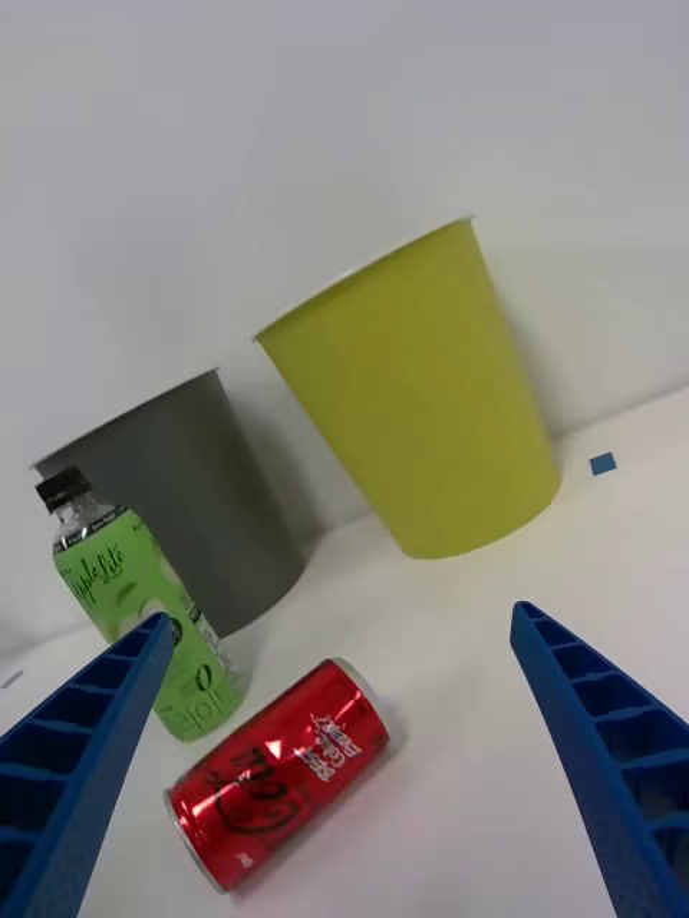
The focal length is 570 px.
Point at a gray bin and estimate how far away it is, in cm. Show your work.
Pixel: (187, 464)
Edge pixels: (123, 415), (237, 629)
Apparent span = √((237 - 123)² + (629 - 415)²) = 242 px
True span ≈ 22.5 cm
Distance from the camera = focal length × true span / apparent span = 570 × 22.5 / 242 = 53.0 cm
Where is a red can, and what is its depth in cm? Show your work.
Pixel: (250, 795)
Edge pixels: (240, 727), (315, 812)
Apparent span = √((315 - 240)² + (812 - 727)²) = 113 px
True span ≈ 5.2 cm
Distance from the camera = focal length × true span / apparent span = 570 × 5.2 / 113 = 26.2 cm
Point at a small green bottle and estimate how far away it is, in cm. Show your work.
Pixel: (114, 565)
Edge pixels: (54, 476), (219, 723)
Apparent span = √((219 - 54)² + (723 - 476)²) = 297 px
True span ≈ 20.3 cm
Distance from the camera = focal length × true span / apparent span = 570 × 20.3 / 297 = 39.0 cm
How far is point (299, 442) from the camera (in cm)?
65.1
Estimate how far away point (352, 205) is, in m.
0.538
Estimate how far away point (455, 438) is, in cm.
41.7
